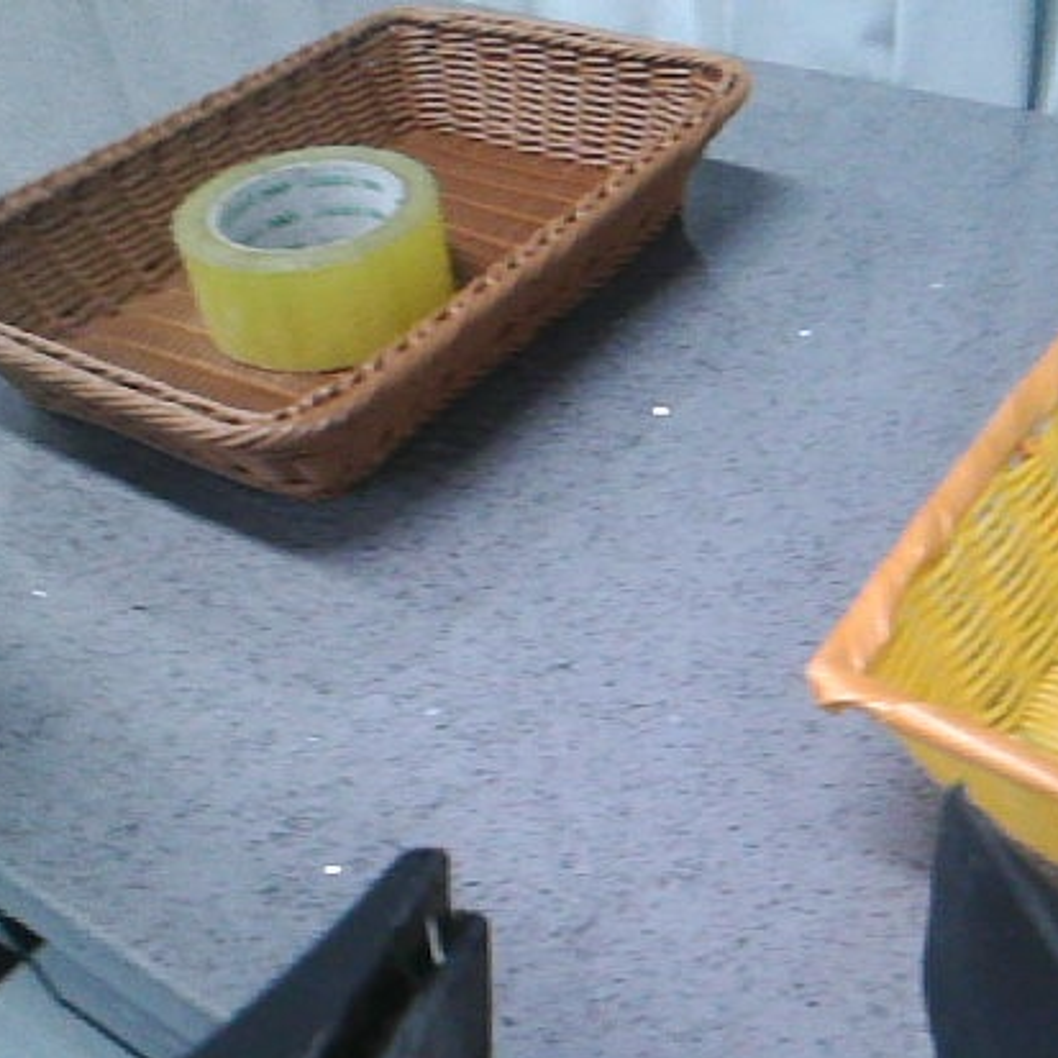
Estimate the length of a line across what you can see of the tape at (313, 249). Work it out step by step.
Physical size ≈ 10.5 cm
Edges: (192, 290), (441, 228)
Apparent size = √((441 − 192)² + (290 − 228)²) = 257 px
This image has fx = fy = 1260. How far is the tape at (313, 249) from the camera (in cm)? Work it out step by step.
Depth = focal length × physical size ÷ apparent size = 1260 × 10.5 ÷ 257 = 51.5 cm
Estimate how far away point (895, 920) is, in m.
0.35
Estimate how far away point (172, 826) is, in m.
0.39
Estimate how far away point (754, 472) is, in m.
0.50
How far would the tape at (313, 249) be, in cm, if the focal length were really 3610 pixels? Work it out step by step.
Depth = focal length × physical size ÷ apparent size = 3610 × 10.5 ÷ 257 = 147.5 cm
